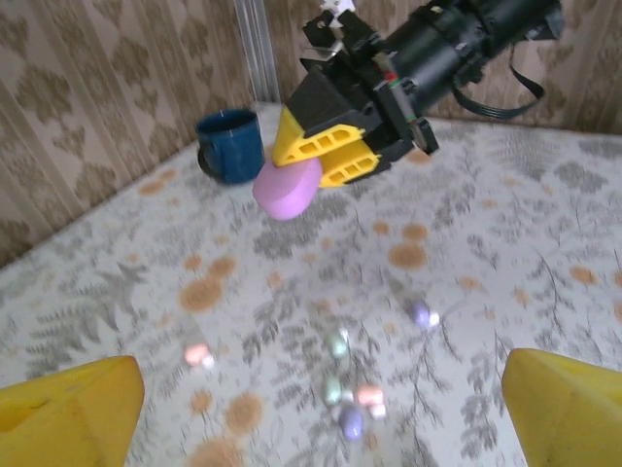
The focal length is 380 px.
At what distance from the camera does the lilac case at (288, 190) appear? 25.4 cm.
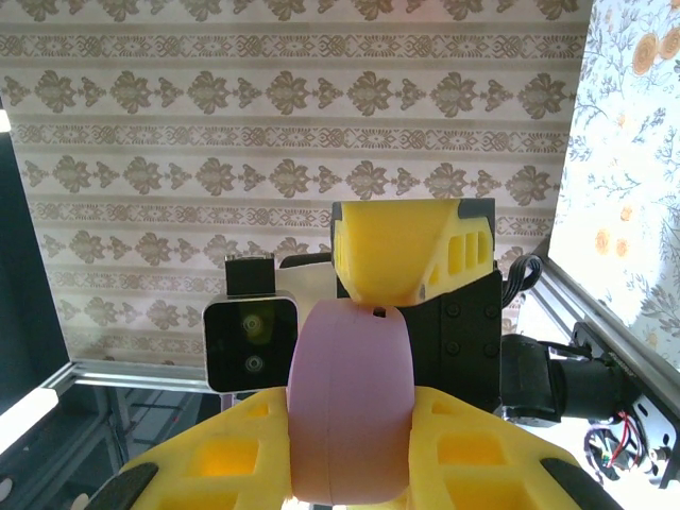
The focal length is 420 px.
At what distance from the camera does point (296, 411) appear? 8.6 cm.
